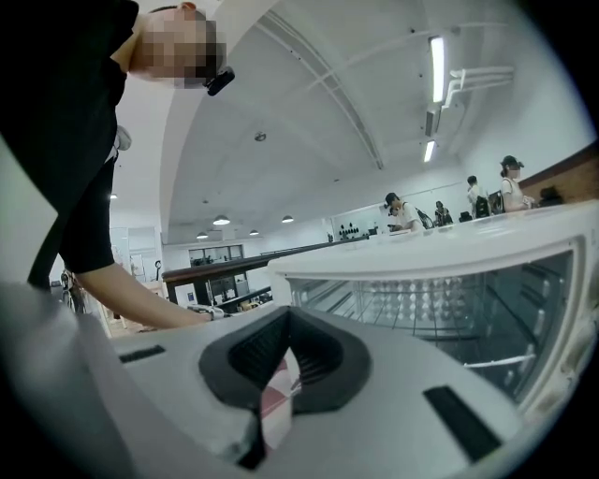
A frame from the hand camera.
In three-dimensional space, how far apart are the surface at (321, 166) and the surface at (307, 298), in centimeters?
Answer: 495.9 centimeters
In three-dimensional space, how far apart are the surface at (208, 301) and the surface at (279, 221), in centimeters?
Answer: 595.4 centimeters
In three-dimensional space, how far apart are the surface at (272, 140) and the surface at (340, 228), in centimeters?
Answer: 428.8 centimeters
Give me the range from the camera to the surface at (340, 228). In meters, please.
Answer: 5.855 meters
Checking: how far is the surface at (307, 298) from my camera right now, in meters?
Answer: 0.224 meters
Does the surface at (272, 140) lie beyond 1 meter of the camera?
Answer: yes
